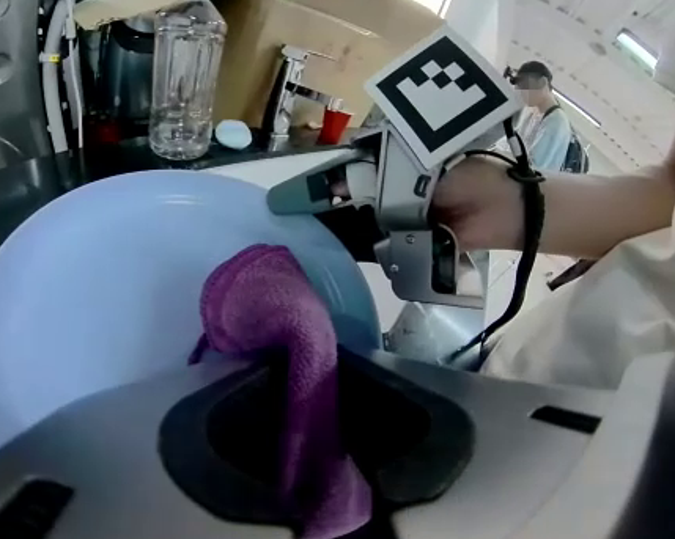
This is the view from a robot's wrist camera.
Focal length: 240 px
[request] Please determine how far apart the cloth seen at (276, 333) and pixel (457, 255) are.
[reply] Around 120mm.
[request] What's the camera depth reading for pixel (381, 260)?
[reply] Around 165mm.
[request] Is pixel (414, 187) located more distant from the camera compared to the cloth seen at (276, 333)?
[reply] Yes.
